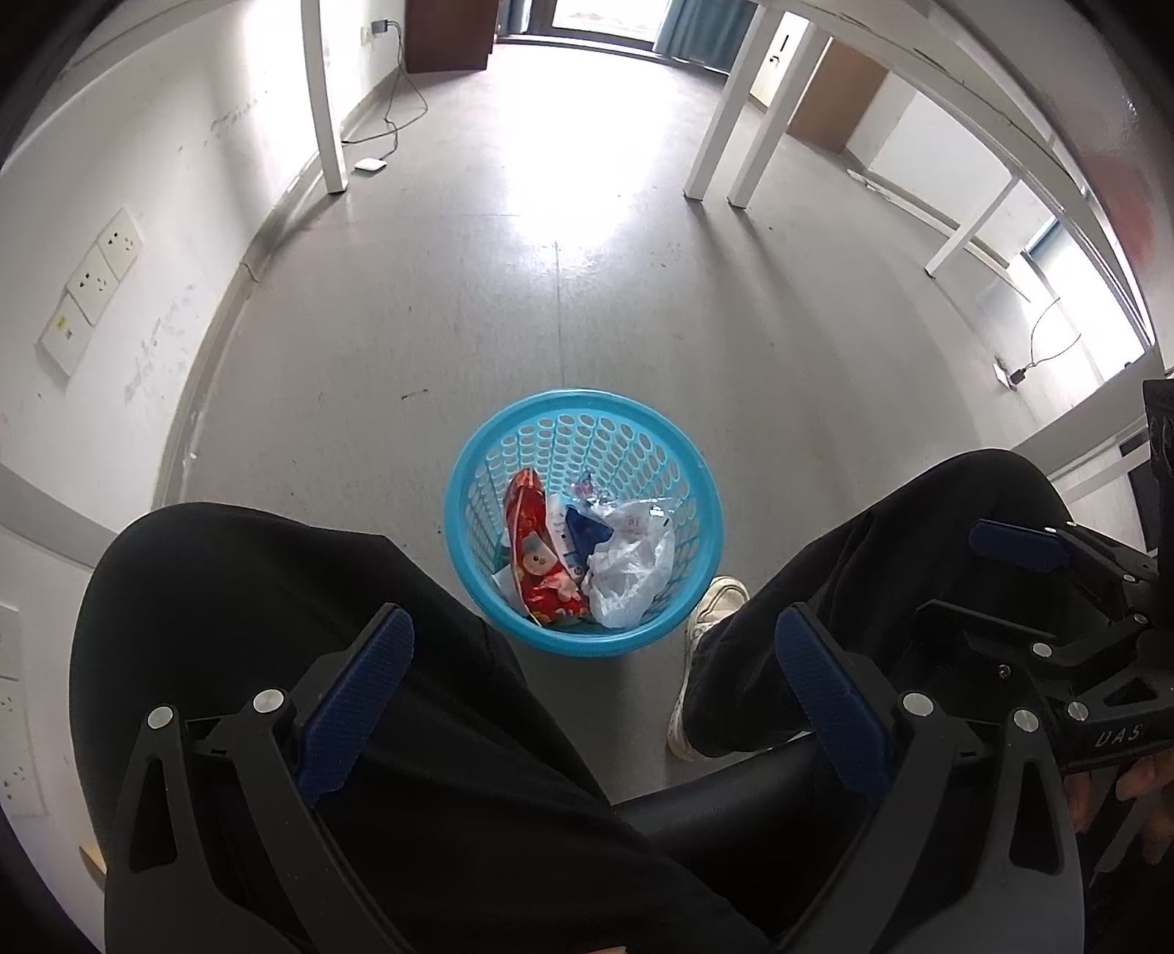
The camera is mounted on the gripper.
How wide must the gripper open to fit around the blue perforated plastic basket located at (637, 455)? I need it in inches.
I'd put it at 10.6 in.

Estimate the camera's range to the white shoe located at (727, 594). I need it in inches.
Approximately 23.8 in.

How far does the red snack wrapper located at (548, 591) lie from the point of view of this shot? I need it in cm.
Roughly 47.4 cm from the viewpoint.

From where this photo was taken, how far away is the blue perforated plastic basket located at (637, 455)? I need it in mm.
522 mm, roughly.

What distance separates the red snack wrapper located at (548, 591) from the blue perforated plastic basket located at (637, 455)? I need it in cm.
Roughly 18.5 cm.

